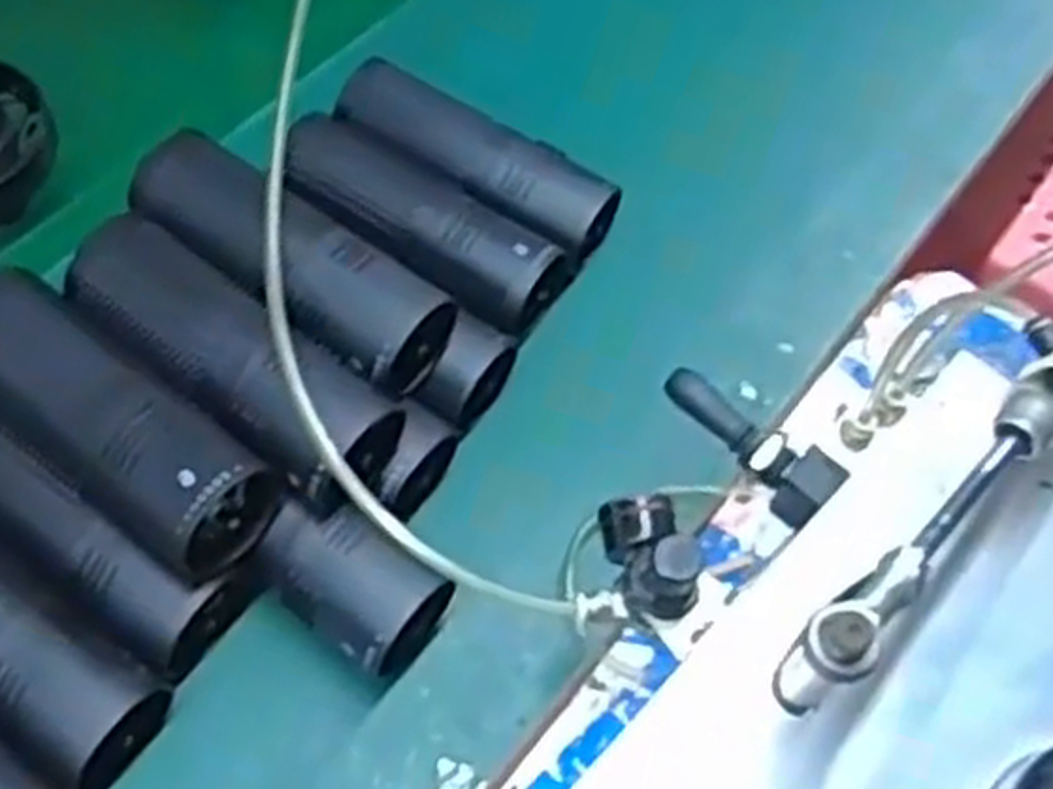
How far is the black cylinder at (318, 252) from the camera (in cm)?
60.4
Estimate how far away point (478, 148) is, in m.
0.677
